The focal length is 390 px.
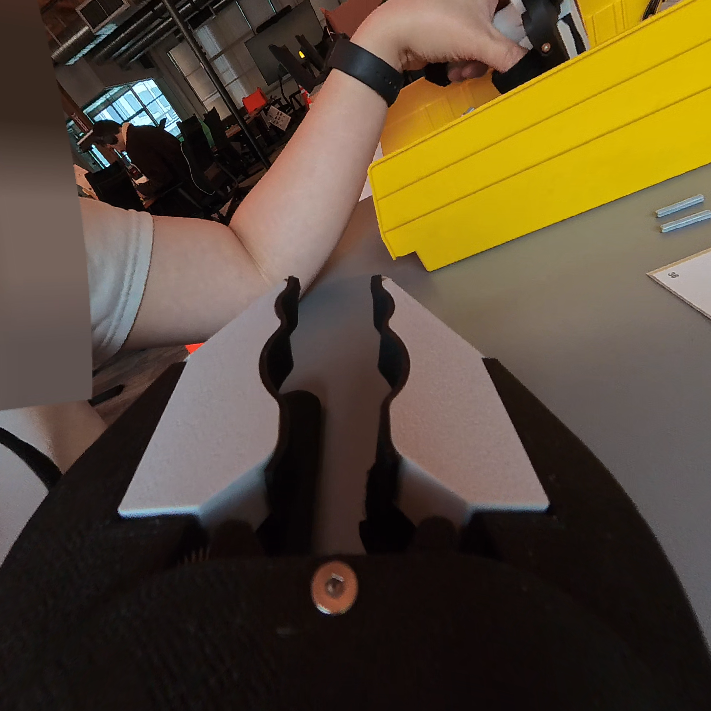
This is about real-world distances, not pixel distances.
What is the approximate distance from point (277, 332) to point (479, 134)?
206 mm

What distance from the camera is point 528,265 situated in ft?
0.869

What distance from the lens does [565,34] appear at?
0.266 m

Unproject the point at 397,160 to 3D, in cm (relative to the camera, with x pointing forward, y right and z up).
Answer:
(24.3, 2.6, 12.6)

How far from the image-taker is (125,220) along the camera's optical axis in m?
0.314

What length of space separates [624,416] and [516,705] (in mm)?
158

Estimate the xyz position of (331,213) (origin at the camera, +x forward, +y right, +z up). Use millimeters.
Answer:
(347, -23, 131)

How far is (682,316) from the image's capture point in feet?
0.620

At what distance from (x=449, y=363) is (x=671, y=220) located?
22.9 centimetres

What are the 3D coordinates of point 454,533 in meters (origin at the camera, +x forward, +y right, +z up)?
(0.063, 0.014, -0.026)

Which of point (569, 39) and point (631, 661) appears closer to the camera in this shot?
point (631, 661)

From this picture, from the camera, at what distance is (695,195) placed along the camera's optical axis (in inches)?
9.29

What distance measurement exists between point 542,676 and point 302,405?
21.2cm

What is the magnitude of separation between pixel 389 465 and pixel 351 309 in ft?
0.866

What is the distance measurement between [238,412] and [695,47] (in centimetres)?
29.1

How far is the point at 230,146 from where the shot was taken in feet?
13.018

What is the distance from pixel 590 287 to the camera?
8.94 inches

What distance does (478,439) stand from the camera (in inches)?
3.05

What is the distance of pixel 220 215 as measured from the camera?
10.954 feet
